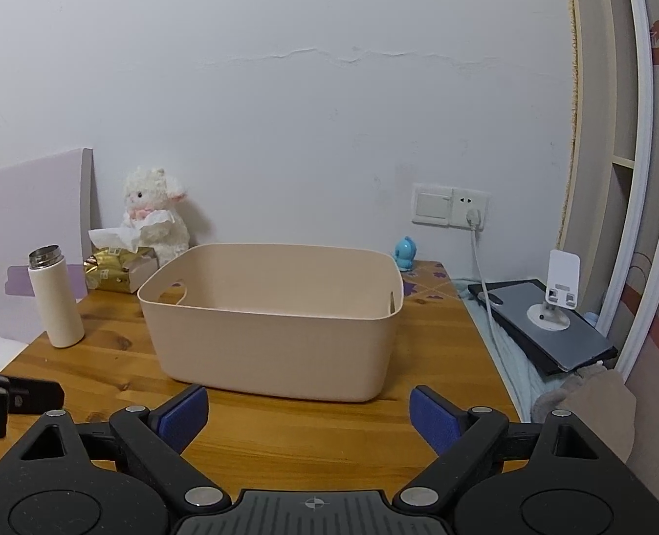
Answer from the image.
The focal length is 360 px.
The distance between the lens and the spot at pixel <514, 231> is 79.5 cm.
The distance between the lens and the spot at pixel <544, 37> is 60.3 cm.
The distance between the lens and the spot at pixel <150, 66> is 67.6 cm.
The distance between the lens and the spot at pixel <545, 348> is 56.3 cm.
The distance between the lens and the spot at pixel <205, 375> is 37.3 cm.
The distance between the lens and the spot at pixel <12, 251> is 75.3 cm.
